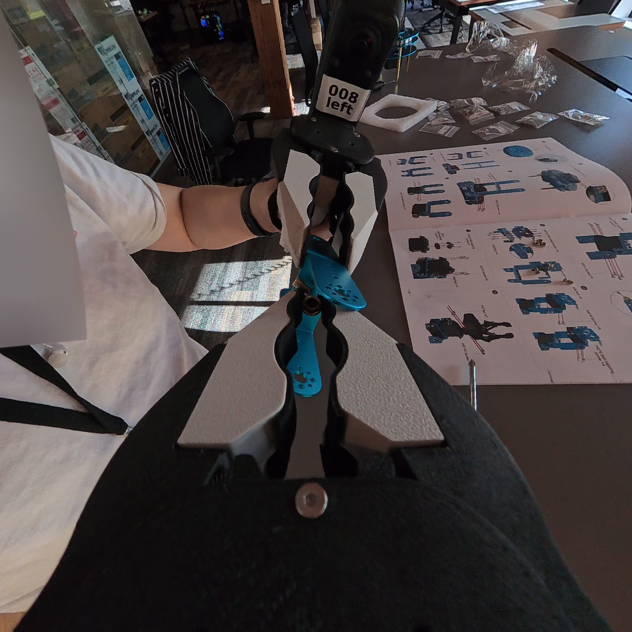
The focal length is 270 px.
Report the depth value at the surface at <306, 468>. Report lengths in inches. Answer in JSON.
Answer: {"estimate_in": 8.1}
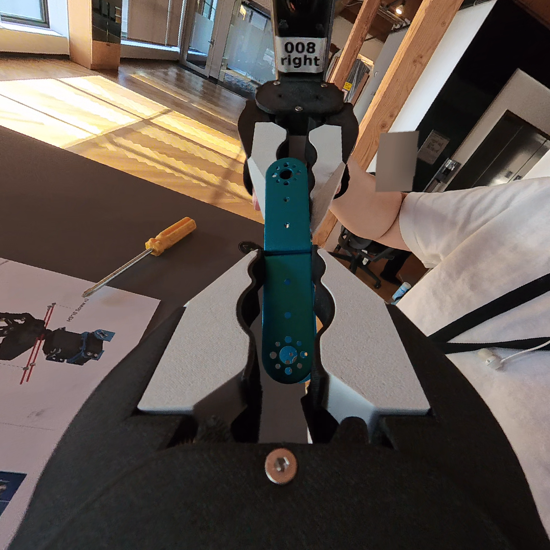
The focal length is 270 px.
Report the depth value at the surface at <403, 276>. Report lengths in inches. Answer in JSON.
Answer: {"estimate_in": 123.0}
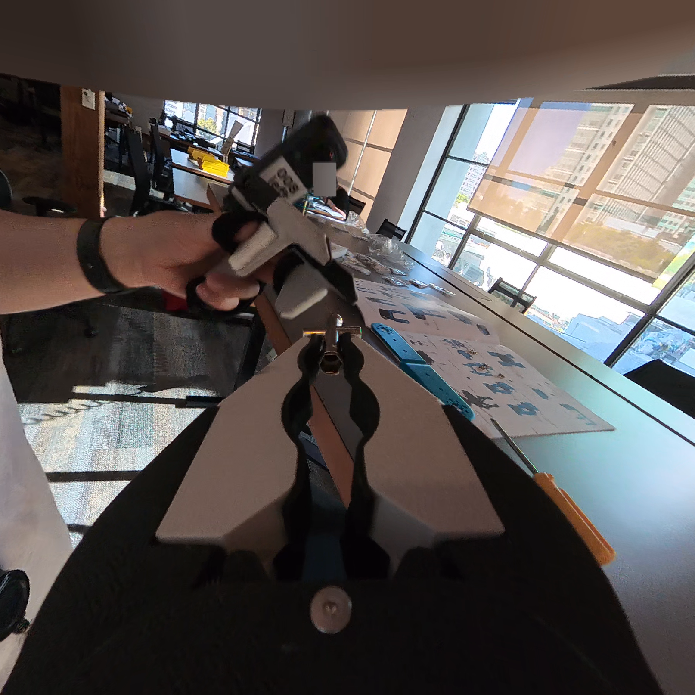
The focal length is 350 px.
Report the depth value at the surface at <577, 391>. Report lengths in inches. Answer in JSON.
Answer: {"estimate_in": 21.4}
